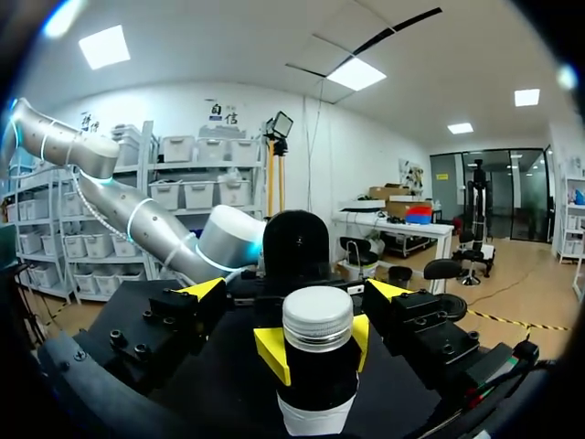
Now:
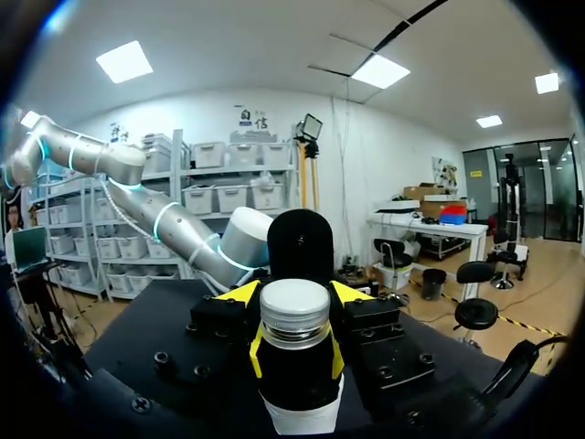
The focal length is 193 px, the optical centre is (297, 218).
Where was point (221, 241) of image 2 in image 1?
[199, 241]
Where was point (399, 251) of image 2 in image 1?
[365, 249]
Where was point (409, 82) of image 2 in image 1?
[385, 87]
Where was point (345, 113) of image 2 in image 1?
[316, 113]
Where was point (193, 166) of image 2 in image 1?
[161, 160]
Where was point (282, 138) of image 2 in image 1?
[251, 134]
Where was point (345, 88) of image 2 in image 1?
[319, 88]
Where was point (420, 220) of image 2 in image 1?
[386, 220]
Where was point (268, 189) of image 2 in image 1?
[235, 186]
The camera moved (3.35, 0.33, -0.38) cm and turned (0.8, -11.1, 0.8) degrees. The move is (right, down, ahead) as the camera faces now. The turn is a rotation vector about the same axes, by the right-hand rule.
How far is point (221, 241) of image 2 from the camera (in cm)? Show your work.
Match in image 1: (199, 241)
Lens distortion: too large to triangulate
Depth: about 33.7 cm
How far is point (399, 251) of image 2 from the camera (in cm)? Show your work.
Match in image 1: (365, 249)
Lens distortion: too large to triangulate
Depth: about 140.2 cm
